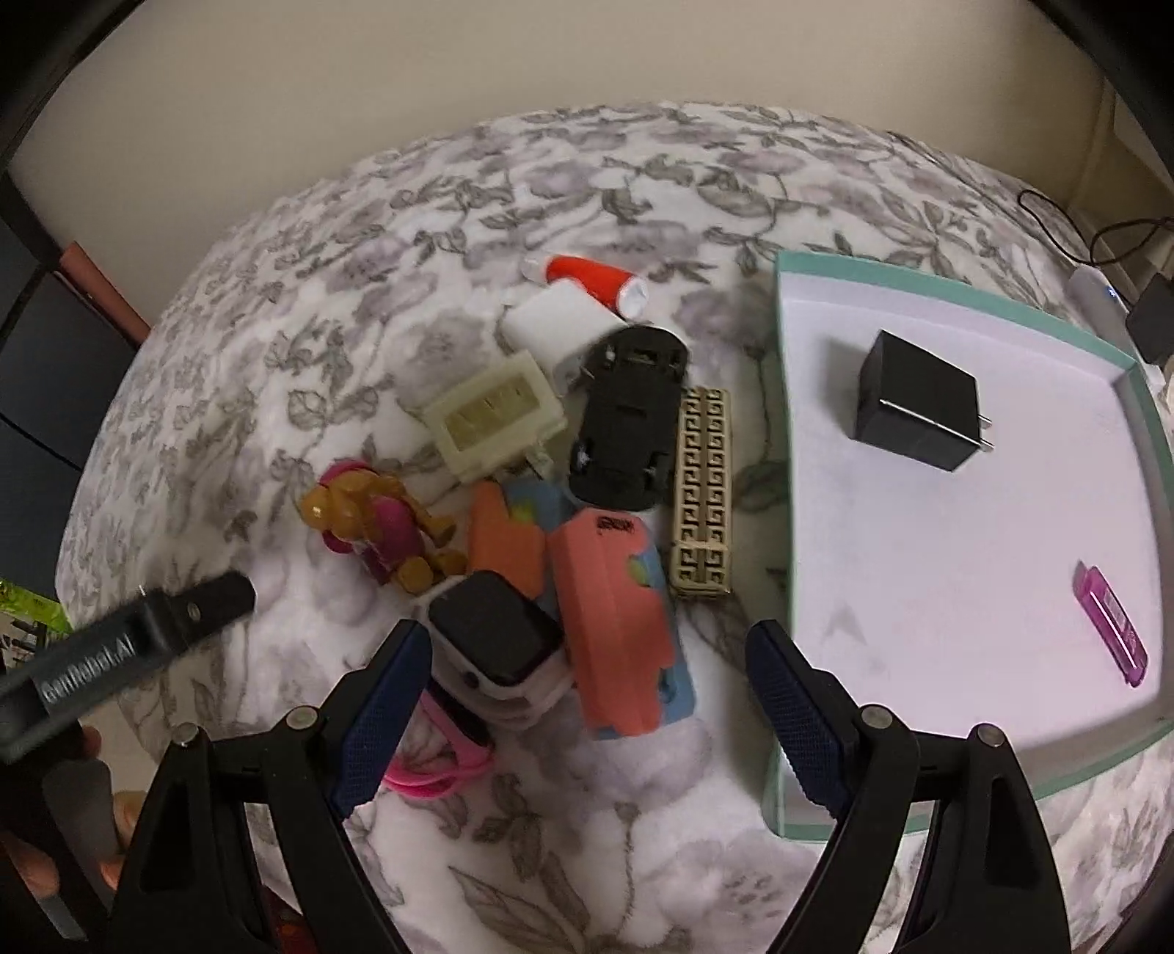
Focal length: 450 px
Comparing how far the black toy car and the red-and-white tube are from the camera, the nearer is the black toy car.
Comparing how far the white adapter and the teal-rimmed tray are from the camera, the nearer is the teal-rimmed tray.
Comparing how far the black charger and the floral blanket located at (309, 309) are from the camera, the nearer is the black charger.
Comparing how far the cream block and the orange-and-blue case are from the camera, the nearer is the orange-and-blue case.
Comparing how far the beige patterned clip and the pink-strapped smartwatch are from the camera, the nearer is the pink-strapped smartwatch.
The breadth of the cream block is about 51 mm.
